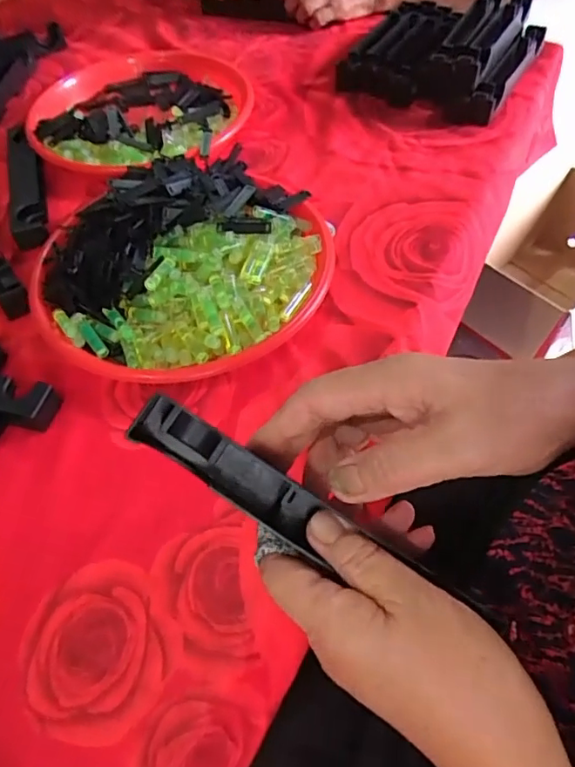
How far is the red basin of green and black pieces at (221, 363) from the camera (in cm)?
46.5
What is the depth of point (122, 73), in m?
0.607
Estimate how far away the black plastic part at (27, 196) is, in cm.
57.7
